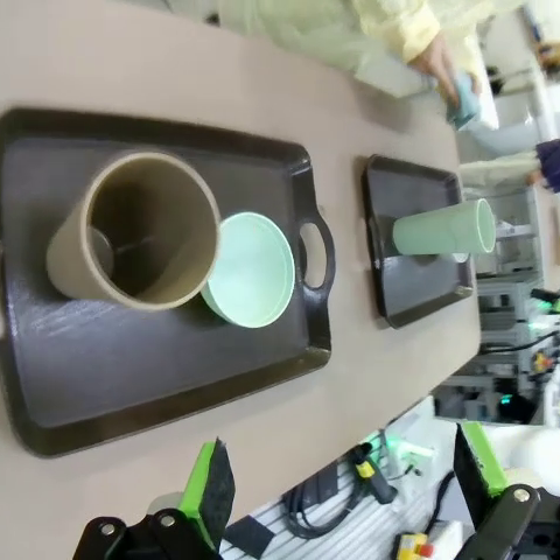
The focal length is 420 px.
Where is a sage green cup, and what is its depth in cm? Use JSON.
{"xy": [445, 228], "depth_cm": 65.2}
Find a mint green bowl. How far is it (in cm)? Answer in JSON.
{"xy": [252, 272], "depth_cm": 41.7}
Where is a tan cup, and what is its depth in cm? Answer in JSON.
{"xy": [142, 228], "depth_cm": 30.0}
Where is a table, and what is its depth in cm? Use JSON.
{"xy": [131, 60], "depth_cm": 35.8}
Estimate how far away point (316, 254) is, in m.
0.570
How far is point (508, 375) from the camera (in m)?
2.315
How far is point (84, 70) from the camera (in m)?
0.319
